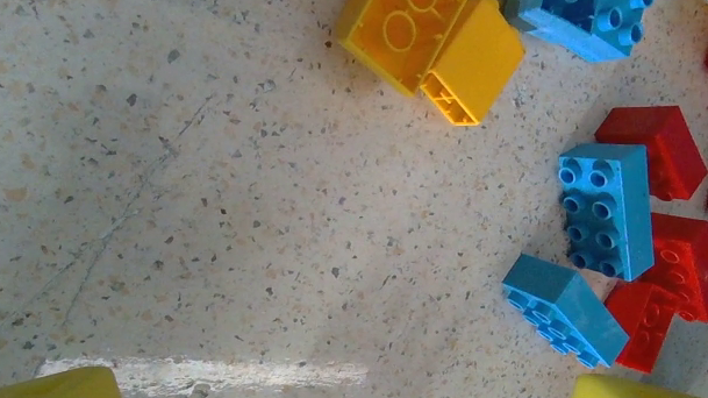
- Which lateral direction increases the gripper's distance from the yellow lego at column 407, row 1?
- left
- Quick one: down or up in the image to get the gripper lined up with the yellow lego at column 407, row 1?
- up
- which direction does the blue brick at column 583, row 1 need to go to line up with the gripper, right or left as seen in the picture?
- left
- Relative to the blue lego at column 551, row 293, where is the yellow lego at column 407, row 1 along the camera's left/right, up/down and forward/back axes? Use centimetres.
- left: 7.3 centimetres, up: 10.5 centimetres, back: 5.2 centimetres
